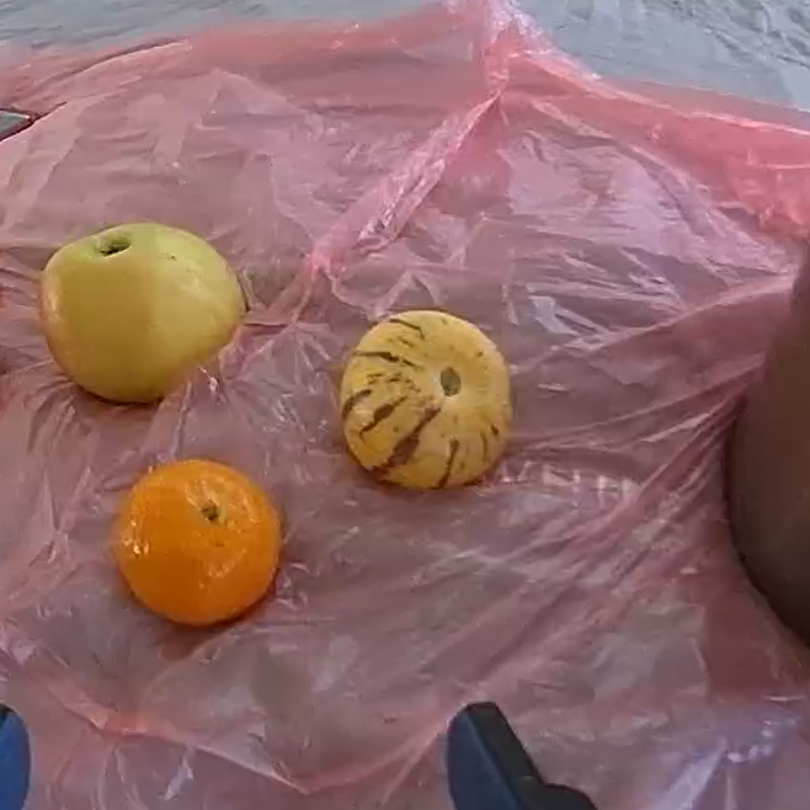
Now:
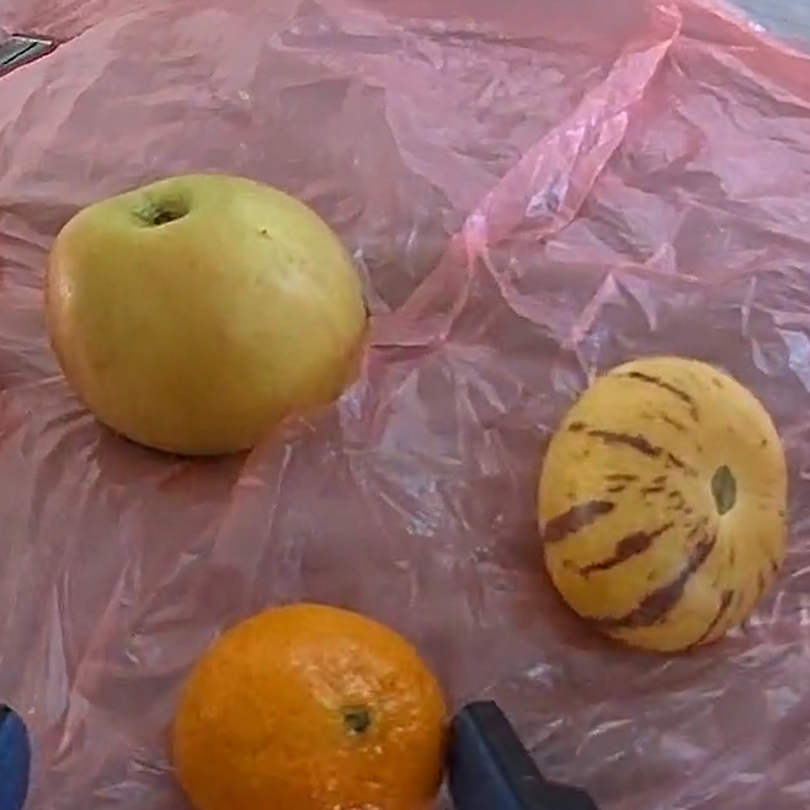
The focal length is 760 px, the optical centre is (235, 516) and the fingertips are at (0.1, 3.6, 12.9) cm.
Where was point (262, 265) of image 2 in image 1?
[172, 276]
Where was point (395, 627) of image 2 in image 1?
[246, 473]
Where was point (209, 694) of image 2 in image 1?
[134, 504]
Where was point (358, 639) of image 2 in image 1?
[215, 472]
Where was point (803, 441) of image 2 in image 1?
[542, 365]
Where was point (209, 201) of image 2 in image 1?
[141, 238]
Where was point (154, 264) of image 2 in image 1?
[106, 279]
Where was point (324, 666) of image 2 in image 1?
[193, 485]
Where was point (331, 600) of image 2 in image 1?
[204, 457]
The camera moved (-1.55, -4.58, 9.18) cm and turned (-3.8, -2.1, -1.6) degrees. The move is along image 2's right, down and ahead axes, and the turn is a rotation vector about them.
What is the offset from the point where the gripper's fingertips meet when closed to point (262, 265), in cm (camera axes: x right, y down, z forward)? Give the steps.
In image 1: (172, 276)
Lens distortion: too large to triangulate
Depth ≈ 14.9 cm
Right of the camera ≈ 0.6 cm
Down from the camera ≈ -5.1 cm
From the fingertips = (right, down, depth) - fingertips = (0.6, -5.1, 14.9) - (0.1, 3.6, 12.9) = (0.5, -8.7, 2.0) cm
If I closed now, would that point be between the fingertips? no
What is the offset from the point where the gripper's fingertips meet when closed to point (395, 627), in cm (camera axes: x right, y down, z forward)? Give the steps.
In image 1: (246, 473)
Lens distortion: small
Without the rotation = (246, 473) rotated by (3.8, 2.1, 1.6) degrees = (276, 423)
Parallax in y = 423 - 627 = -204 px
Pixels from centre = 423 - 516 = -93 px
Depth = (focal length × move down - pixels from centre × move ahead) / parallax = (760 × (-4.58) - (-93) × 9.18) / (-204) = (-3480.8 - (-853.74)) / (-204) = -2627.06 / (-204) = 12.9 cm
Right of the camera = (x - centre x) × depth / focal length = (395 - 235) × 12.9 / 760 = 2.7 cm
Down from the camera = (y - centre y) × depth / focal length = (627 - 516) × 12.9 / 760 = 1.9 cm
From the fingertips = (right, down, depth) - fingertips = (2.7, 1.9, 12.9) - (0.1, 3.6, 12.9) = (2.6, -1.7, 0.0) cm
If I closed now, would that point be between the fingertips? maybe
